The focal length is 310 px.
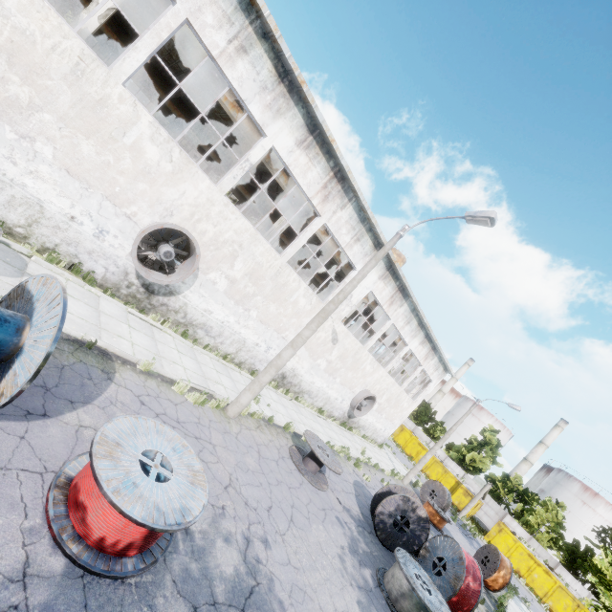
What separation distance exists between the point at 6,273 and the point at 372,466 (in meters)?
21.1

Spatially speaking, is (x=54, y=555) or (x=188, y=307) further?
(x=188, y=307)

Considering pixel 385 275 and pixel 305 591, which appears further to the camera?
pixel 385 275

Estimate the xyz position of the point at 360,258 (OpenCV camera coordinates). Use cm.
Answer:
(291, -255, 1647)

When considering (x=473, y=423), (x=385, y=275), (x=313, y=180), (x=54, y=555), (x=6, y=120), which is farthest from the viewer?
(x=473, y=423)

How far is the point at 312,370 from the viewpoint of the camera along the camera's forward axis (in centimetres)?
1880

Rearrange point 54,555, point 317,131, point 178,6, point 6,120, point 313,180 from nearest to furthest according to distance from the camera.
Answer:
point 54,555 → point 6,120 → point 178,6 → point 317,131 → point 313,180

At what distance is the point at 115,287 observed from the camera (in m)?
10.9

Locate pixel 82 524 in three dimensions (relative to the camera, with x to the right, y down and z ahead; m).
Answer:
(-2.97, 2.91, 4.07)

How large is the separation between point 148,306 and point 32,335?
25.8 ft

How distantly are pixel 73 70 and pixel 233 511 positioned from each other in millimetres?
11639

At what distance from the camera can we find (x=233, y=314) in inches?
550

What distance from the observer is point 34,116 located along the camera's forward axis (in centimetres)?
799

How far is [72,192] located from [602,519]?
275 feet

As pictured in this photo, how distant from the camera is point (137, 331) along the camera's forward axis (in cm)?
1020

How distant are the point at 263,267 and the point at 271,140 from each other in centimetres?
502

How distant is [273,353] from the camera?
16438 millimetres

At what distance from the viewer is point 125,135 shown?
359 inches

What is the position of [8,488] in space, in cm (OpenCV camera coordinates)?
(-383, 234, 393)

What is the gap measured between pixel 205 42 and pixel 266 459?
42.3 ft

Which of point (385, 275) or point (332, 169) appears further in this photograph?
point (385, 275)

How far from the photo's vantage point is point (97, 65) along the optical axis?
814 cm

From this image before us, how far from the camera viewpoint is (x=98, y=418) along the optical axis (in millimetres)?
5965
